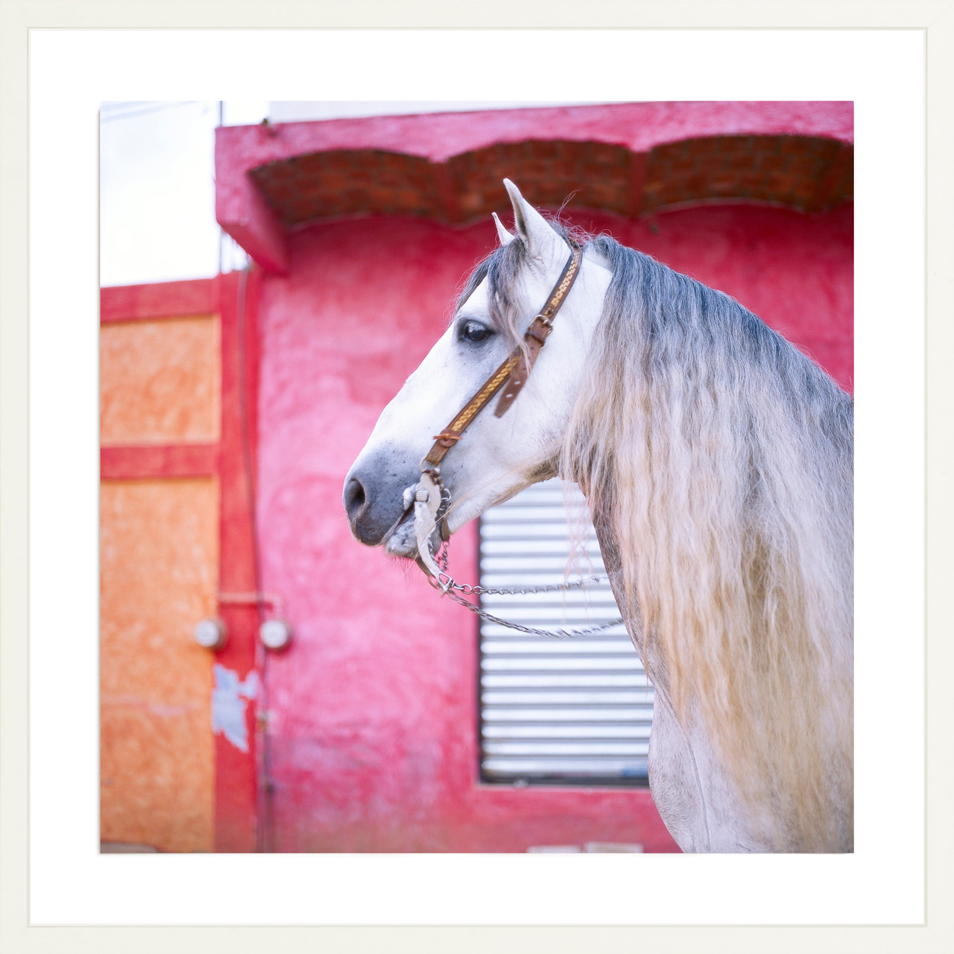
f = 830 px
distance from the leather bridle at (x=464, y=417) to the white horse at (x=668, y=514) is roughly 39 cm
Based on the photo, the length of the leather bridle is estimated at 64 cm.
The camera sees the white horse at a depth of 140 cm.
